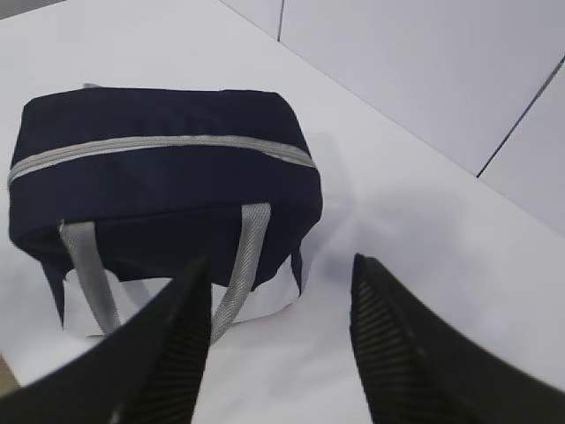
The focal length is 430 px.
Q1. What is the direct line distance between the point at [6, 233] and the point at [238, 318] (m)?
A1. ~0.282 m

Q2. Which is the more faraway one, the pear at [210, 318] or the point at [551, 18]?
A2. This photo doesn't show any pear.

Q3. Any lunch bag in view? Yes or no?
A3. Yes

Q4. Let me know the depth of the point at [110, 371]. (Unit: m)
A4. ~0.069 m

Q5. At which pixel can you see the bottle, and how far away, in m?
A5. This image doesn't seem to have a bottle in it.

